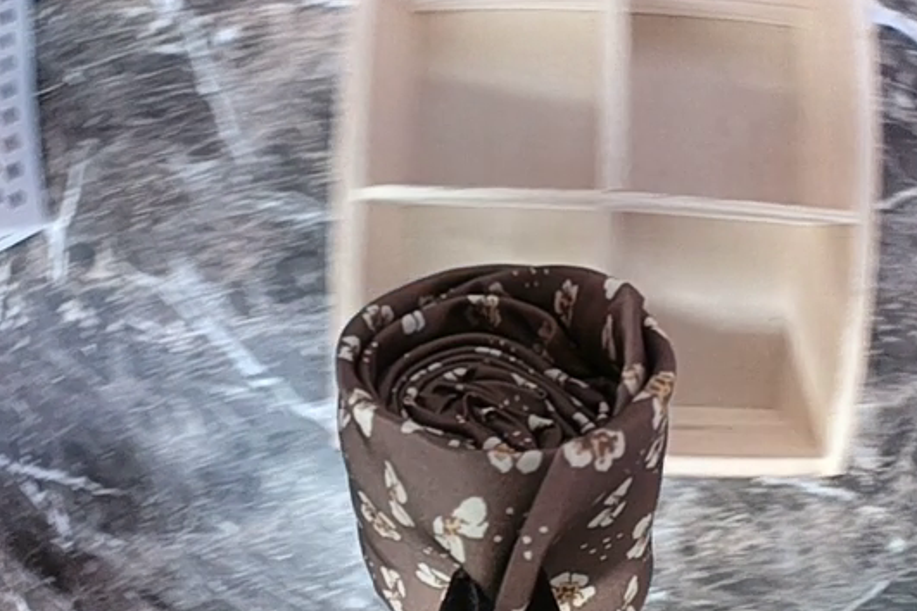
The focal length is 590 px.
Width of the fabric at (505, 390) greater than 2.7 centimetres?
yes

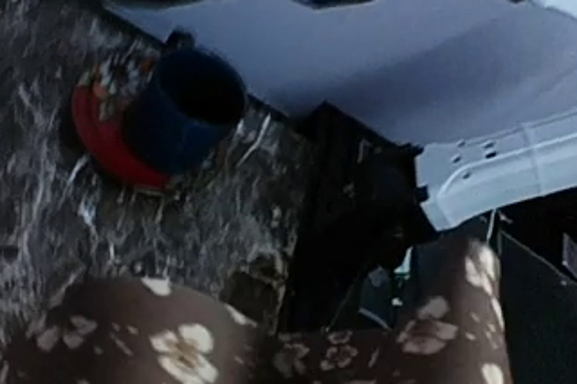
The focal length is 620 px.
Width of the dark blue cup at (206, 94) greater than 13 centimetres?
no

